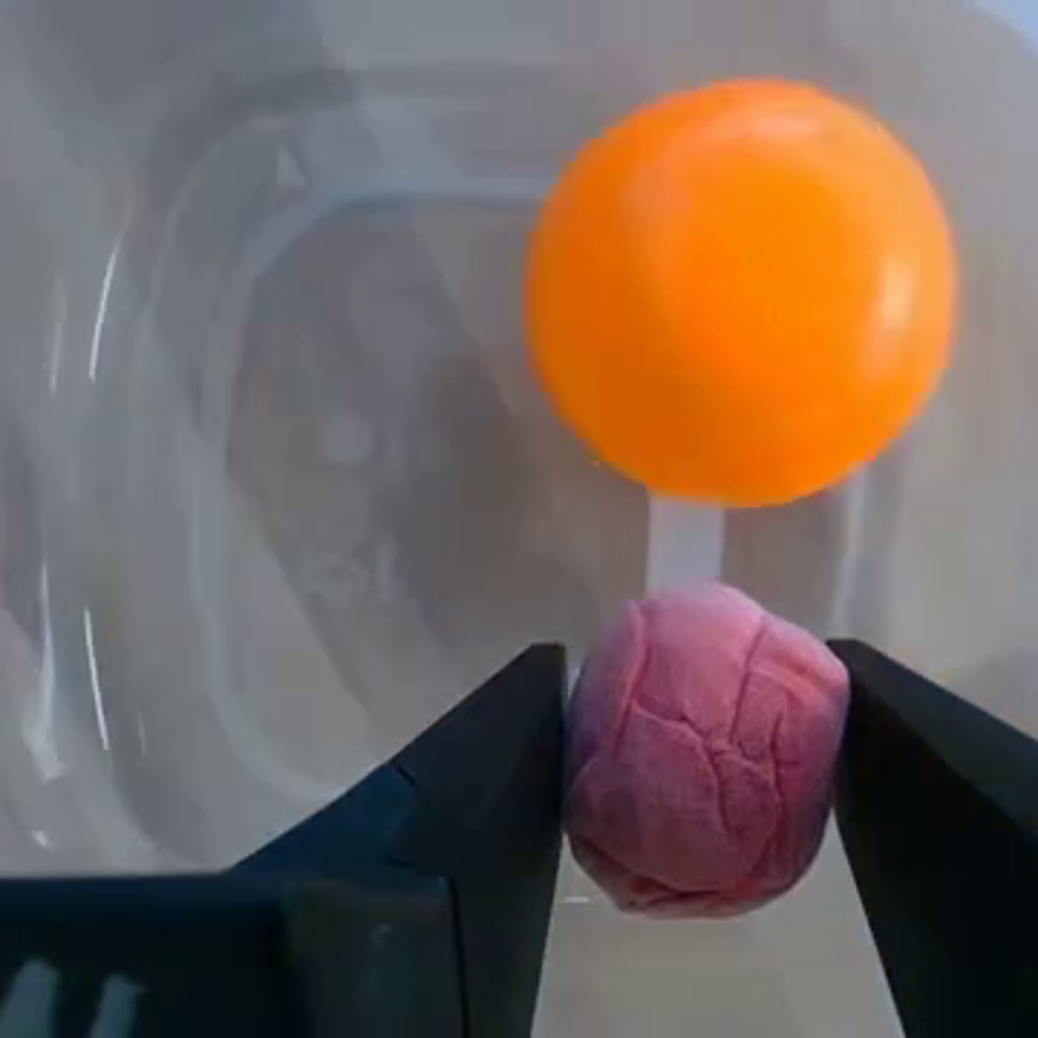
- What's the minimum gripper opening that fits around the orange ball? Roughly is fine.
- 5 cm
